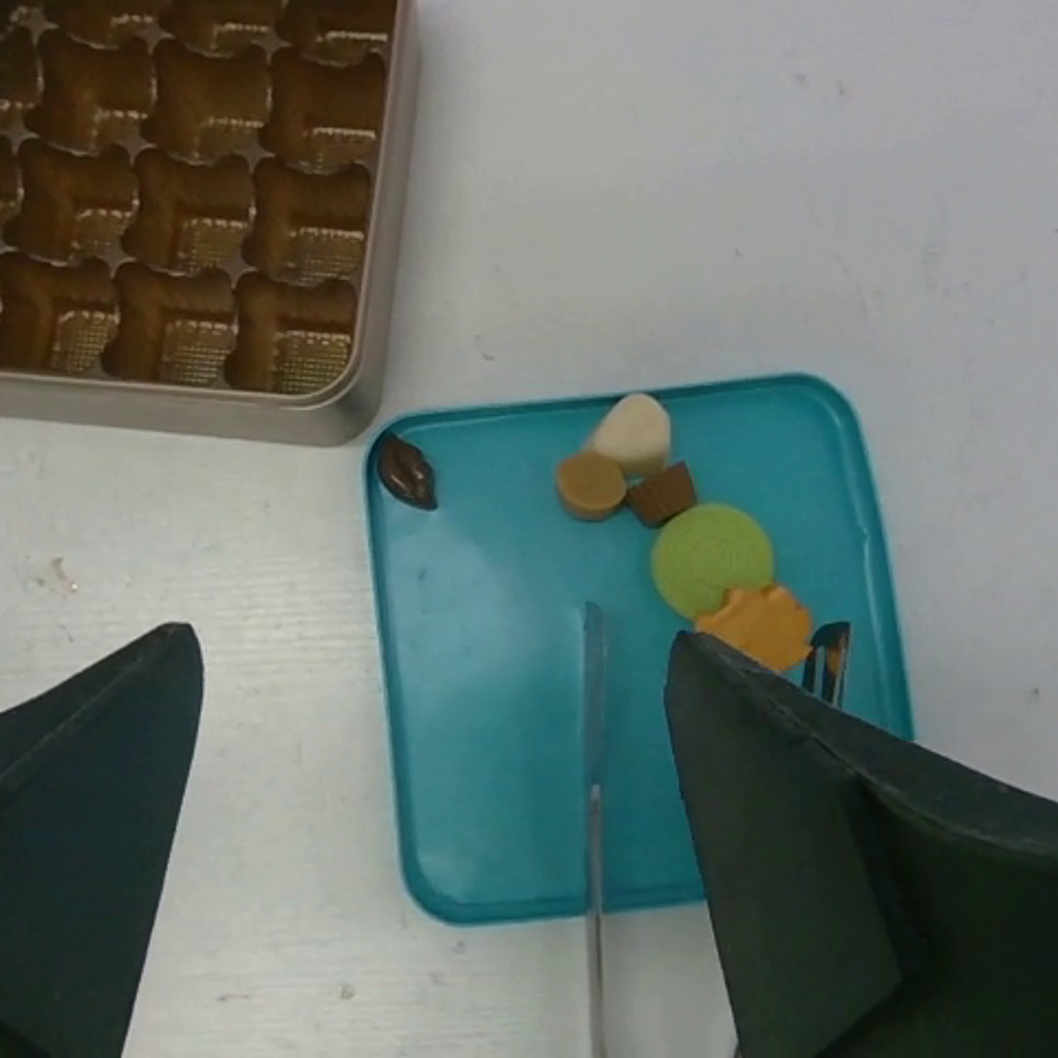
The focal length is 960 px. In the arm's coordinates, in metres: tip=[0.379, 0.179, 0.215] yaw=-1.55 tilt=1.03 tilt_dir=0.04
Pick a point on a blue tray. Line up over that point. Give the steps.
Blue tray: pixel (492, 567)
Where the gripper would land: (457, 662)
Offset right in the image ≈ 0.014 m
Offset up in the image ≈ 0.036 m
Image right, in the arm's axes = (cos(yaw), sin(yaw)) = (cos(-1.55), sin(-1.55)) = (0.021, -1.000)
Image up, in the arm's axes = (-sin(yaw), cos(yaw)) = (1.000, 0.021)
Move = offset right × image right + offset up × image up = 0.014 × (0.021, -1.000) + 0.036 × (1.000, 0.021) = (0.036, -0.013) m
Goal = tip + move = (0.379, 0.179) + (0.036, -0.013) = (0.415, 0.166) m
Distance to move = √(0.036² + (-0.013)²) = 0.038 m
Lined up before the move (within 0.02 m)? 0.038 ≥ 0.02, so no
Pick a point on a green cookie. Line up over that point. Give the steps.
Green cookie: pixel (713, 552)
Where the gripper would land: (457, 662)
Offset right in the image ≈ 0.093 m
Offset up in the image ≈ 0.039 m
Image right, in the arm's axes = (cos(yaw), sin(yaw)) = (cos(-1.55), sin(-1.55)) = (0.021, -1.000)
Image up, in the arm's axes = (-sin(yaw), cos(yaw)) = (1.000, 0.021)
Move = offset right × image right + offset up × image up = 0.093 × (0.021, -1.000) + 0.039 × (1.000, 0.021) = (0.041, -0.092) m
Goal = tip + move = (0.379, 0.179) + (0.041, -0.092) = (0.420, 0.087) m
Distance to move = √(0.041² + (-0.092)²) = 0.101 m
Lined up before the move (within 0.02 m)? 0.101 ≥ 0.02, so no
